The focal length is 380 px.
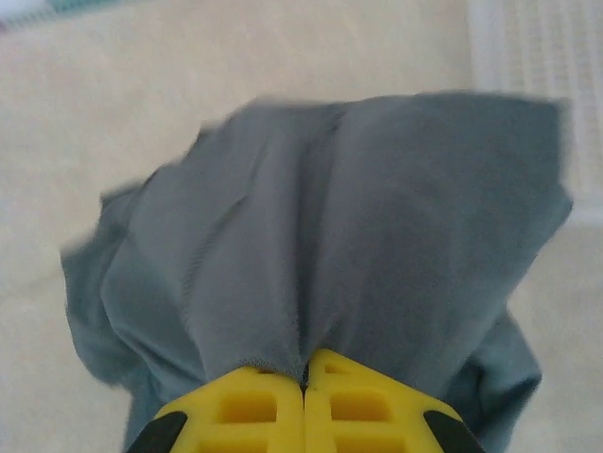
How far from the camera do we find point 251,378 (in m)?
0.075

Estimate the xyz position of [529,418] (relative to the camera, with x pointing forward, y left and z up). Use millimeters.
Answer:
(258, -158, -133)

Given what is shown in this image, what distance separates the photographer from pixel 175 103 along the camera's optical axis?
39.2 cm

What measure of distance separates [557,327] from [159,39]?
1.536 ft

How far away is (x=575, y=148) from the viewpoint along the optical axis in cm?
28.8

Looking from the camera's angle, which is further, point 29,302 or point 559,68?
point 29,302

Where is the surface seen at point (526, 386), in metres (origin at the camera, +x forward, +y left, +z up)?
(0.256, -0.154, -0.109)

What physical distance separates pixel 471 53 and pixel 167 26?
322mm

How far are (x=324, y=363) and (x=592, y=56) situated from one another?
1.166 feet

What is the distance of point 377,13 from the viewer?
1.186ft

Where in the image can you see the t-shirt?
(359,218)

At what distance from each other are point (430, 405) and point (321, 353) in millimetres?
27

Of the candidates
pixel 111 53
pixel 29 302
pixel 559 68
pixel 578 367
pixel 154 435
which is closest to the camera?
pixel 154 435

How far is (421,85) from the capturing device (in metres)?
0.333

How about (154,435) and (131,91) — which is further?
(131,91)

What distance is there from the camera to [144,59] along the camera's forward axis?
0.417 metres

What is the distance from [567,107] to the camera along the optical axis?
0.971ft

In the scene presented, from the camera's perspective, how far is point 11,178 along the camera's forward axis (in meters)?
0.422
